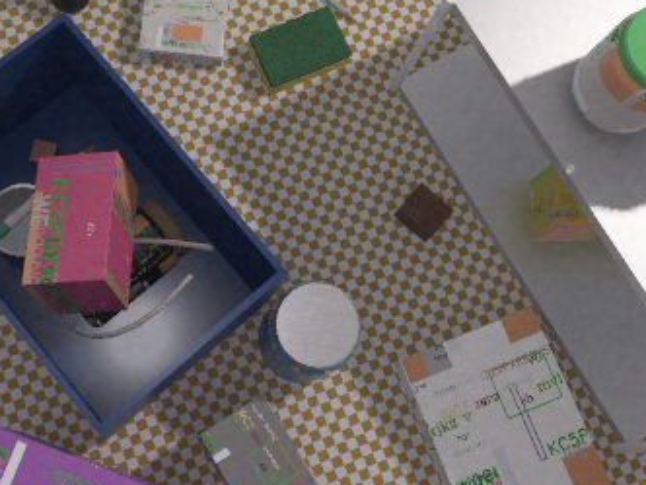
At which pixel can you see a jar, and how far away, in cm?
(643, 69), 82.2 cm

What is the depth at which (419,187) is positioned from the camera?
43.55 inches

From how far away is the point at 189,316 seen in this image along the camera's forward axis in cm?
107.4

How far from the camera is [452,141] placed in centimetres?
113.5

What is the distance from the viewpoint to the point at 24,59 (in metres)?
0.947

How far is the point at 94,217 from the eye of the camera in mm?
919

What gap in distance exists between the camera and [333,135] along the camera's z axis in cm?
113.4

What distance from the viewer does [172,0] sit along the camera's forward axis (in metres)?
1.107

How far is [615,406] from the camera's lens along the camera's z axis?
1.107 m
